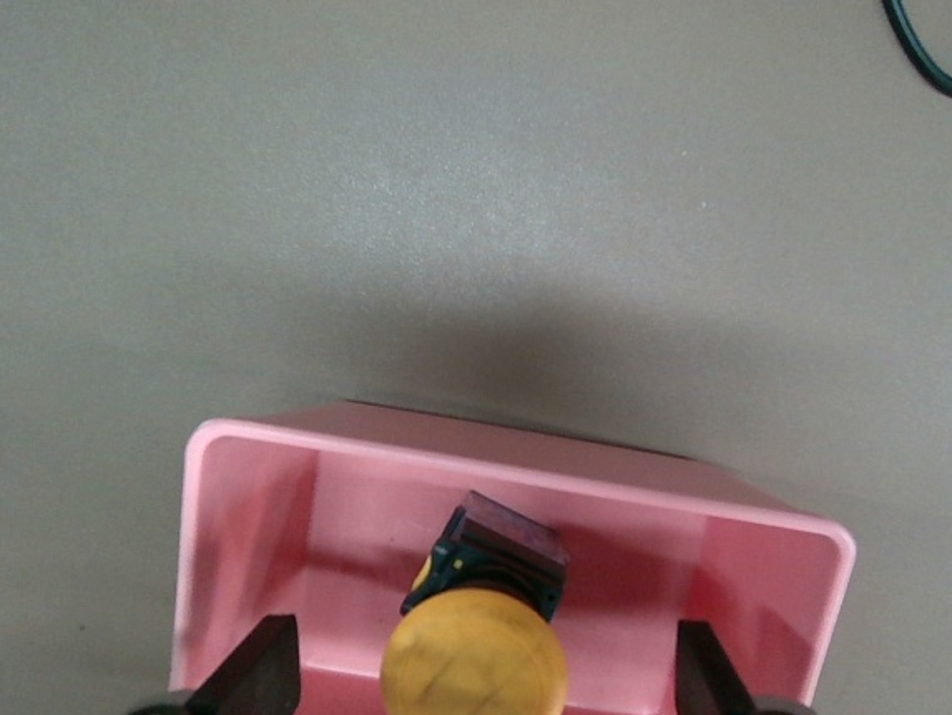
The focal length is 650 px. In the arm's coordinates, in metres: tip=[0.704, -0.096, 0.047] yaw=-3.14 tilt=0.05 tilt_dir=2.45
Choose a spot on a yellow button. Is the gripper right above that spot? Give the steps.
Yellow button: at (472, 675)
Going straight down, the gripper lands at: (493, 635)
Offset right in the picture: about -0.003 m
Offset up in the picture: about 0.010 m (measured in the arm's xy plane; from this camera angle, the point appears below the landing spot)
Picture right, in the arm's axes = (cos(yaw), sin(yaw)) = (cos(-3.14), sin(-3.14)) = (-1.000, -0.002)
Picture up, in the arm's axes = (-sin(yaw), cos(yaw)) = (0.002, -1.000)
Move = offset right * picture right + offset up * picture up = -0.003 * (-1.000, -0.002) + 0.010 * (0.002, -1.000) = (0.003, -0.010) m
Target = tip + move = (0.704, -0.096) + (0.003, -0.010) = (0.707, -0.106) m
Distance to move = sqrt(0.003^2 + (-0.010)^2) = 0.010 m
Lined up (within 0.02 m)? 0.010 < 0.02, so yes
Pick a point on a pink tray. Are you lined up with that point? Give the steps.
Pink tray: at (517, 459)
Going straight down, the gripper lands at: (493, 635)
Offset right in the picture: about 0.007 m
Offset up in the picture: about 0.048 m
Picture right, in the arm's axes = (cos(yaw), sin(yaw)) = (cos(-3.14), sin(-3.14)) = (-1.000, -0.002)
Picture up, in the arm's axes = (-sin(yaw), cos(yaw)) = (0.002, -1.000)
Move = offset right * picture right + offset up * picture up = 0.007 * (-1.000, -0.002) + 0.048 * (0.002, -1.000) = (-0.007, -0.048) m
Target = tip + move = (0.704, -0.096) + (-0.007, -0.048) = (0.697, -0.144) m
Distance to move = sqrt((-0.007)^2 + (-0.048)^2) = 0.049 m
Lined up (within 0.02 m)? 0.049 >= 0.02, so no
